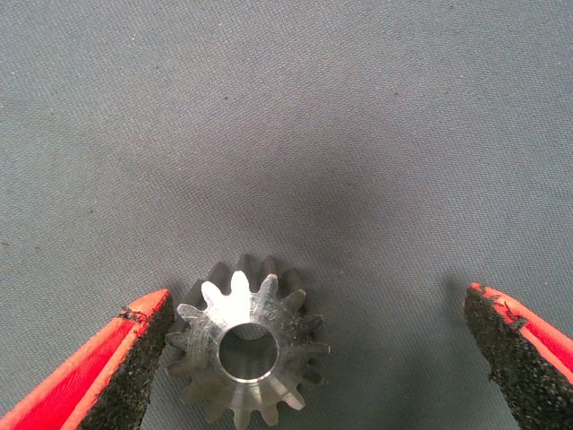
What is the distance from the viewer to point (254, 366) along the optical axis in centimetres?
8.7

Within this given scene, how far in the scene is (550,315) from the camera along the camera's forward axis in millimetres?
119

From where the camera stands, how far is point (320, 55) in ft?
0.349

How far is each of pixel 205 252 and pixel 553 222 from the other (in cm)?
11.9

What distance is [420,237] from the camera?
0.114 meters

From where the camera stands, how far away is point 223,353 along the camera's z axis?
86 millimetres

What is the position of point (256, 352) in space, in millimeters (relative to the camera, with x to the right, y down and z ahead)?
(-9, 38, 91)

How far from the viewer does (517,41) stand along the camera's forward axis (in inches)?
4.45

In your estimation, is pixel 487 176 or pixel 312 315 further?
pixel 487 176

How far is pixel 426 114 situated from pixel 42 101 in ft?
0.384

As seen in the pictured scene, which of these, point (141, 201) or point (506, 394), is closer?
point (506, 394)

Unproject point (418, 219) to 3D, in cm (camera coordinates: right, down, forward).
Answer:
(4.2, 0.3, 11.3)

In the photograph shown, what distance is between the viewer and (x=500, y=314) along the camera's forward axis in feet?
0.267

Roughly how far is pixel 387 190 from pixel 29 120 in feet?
0.361

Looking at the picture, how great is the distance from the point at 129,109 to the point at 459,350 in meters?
0.134

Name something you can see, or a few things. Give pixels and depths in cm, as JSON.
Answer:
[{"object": "gear", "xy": [246, 345], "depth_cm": 9.4}]

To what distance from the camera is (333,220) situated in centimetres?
11.0
